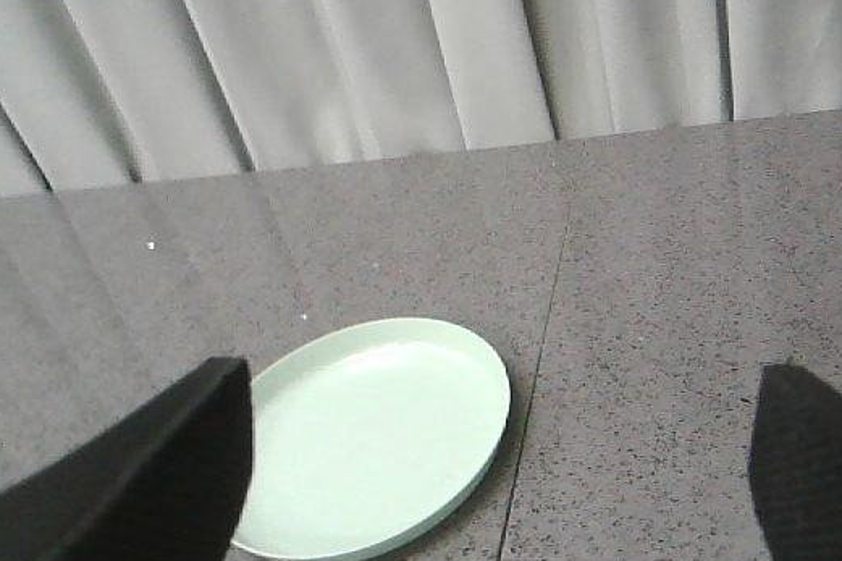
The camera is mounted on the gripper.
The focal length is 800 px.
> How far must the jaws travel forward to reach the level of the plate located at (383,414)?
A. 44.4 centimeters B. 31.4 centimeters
B
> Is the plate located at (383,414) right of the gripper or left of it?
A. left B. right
A
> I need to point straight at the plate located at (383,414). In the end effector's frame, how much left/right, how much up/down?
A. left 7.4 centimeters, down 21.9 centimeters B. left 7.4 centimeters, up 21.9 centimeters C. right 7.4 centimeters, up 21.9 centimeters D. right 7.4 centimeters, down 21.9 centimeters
A
